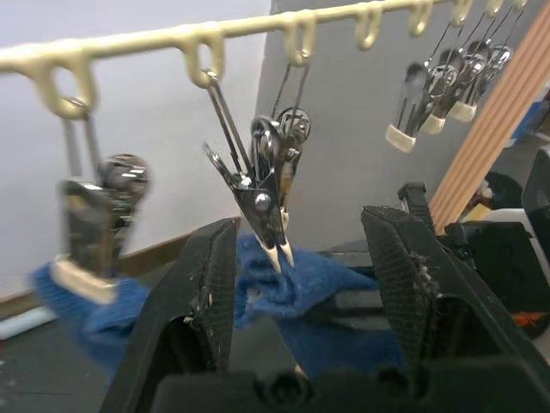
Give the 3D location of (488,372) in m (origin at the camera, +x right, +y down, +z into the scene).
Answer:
(0.032, 0.026, 0.051)

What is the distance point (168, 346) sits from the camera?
6.3 centimetres

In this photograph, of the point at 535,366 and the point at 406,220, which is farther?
the point at 406,220

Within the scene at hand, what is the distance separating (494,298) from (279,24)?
0.390ft

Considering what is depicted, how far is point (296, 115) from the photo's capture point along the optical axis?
12.2 cm

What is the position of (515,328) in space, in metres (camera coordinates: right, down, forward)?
(0.044, 0.023, 0.061)

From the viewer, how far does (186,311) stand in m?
0.065

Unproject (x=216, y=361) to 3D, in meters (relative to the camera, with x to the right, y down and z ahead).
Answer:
(-0.013, 0.034, 0.072)

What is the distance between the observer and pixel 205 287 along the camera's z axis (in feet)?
0.231

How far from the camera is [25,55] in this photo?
3.87 inches

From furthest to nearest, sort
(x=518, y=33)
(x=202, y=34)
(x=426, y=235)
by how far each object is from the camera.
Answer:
1. (x=518, y=33)
2. (x=202, y=34)
3. (x=426, y=235)

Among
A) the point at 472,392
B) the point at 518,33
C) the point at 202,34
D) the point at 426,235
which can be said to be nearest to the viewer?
the point at 472,392

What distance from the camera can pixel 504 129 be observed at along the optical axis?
41.6cm

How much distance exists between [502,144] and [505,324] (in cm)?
44.3

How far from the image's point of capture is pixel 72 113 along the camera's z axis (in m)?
0.122

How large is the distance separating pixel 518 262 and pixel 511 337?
0.093m

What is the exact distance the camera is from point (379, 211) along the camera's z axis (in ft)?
0.325

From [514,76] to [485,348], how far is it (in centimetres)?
46.6

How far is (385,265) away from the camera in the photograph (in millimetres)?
87

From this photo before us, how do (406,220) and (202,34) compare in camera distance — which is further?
(202,34)

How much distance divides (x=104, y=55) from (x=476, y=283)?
0.406 ft

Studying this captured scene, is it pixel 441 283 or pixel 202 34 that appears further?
pixel 202 34
